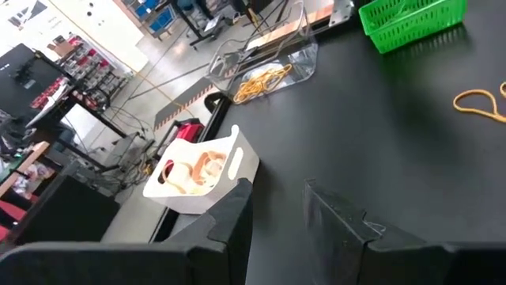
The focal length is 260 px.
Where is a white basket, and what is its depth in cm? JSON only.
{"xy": [183, 151], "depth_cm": 54.4}
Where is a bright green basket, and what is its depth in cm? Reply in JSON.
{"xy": [399, 20], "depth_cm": 42.6}
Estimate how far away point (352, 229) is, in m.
0.063
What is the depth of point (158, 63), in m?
5.471
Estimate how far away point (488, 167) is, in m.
0.264
